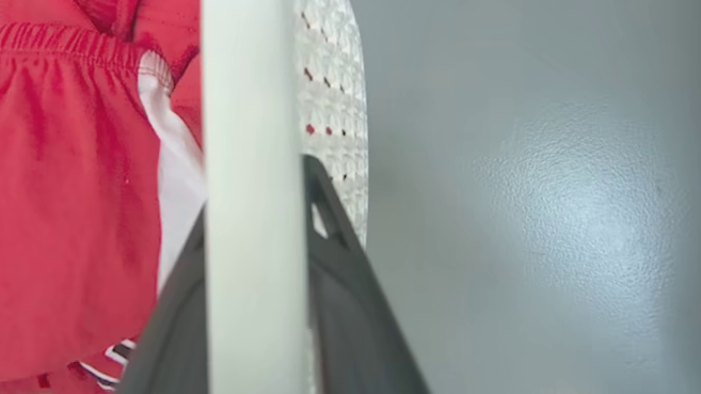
Can you tell how far the spot at column 511, row 369 is from the camera?
About 21.1 cm.
Next, the distance between the spot at column 611, row 312 and the spot at column 553, row 157.
About 5.7 cm.
What is the Euclidean distance between the spot at column 109, row 68 and the spot at column 75, row 393?
About 12.6 cm.
